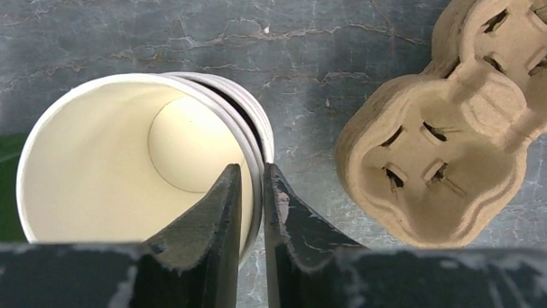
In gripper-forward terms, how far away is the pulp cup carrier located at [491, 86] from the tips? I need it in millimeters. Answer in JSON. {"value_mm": 91}
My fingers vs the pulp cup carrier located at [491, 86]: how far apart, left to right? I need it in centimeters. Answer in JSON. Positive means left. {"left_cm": -15.1}
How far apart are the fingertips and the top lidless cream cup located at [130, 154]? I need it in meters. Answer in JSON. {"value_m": 0.088}
